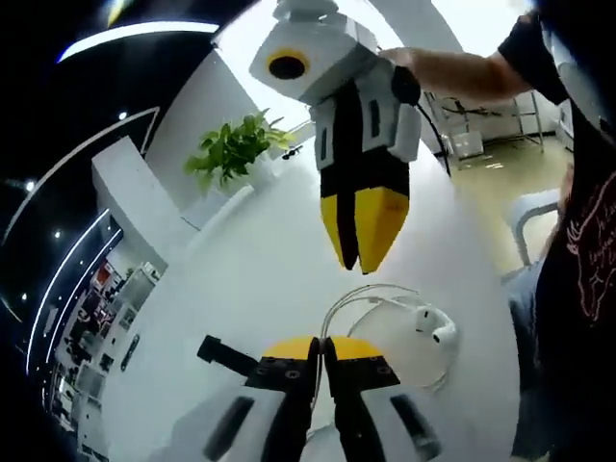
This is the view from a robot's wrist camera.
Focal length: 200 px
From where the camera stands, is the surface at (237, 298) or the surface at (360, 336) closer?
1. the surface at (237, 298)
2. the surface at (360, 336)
2.

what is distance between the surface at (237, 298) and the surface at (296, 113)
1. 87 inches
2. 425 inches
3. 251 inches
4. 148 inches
1.

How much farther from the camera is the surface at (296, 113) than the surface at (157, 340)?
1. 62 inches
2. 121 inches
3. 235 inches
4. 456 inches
1.

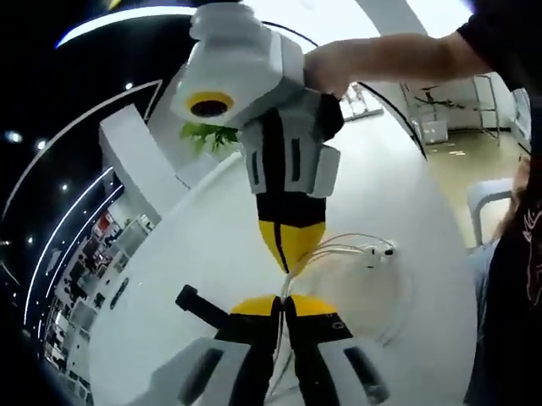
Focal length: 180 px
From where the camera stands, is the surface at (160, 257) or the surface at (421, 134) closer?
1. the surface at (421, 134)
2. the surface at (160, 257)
2.

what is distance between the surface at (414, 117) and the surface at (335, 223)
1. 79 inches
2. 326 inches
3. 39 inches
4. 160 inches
1.

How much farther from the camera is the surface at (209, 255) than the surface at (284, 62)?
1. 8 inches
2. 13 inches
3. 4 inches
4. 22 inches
1.

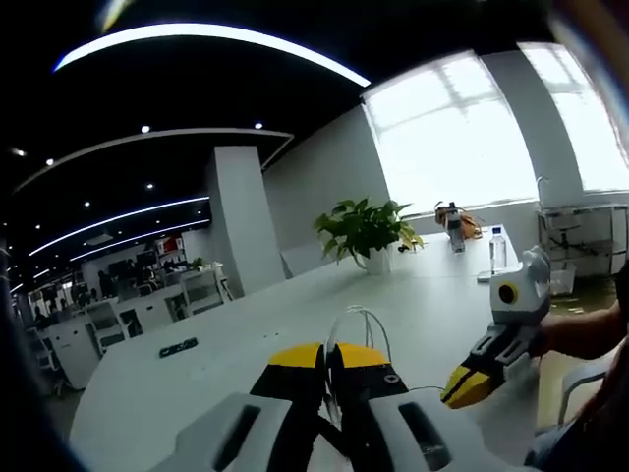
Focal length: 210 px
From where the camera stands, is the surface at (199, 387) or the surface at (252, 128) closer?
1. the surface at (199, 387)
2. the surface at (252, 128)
1.

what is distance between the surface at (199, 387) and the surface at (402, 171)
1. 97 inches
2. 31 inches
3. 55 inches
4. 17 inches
1.

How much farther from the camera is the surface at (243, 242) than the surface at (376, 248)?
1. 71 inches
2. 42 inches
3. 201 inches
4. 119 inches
1.

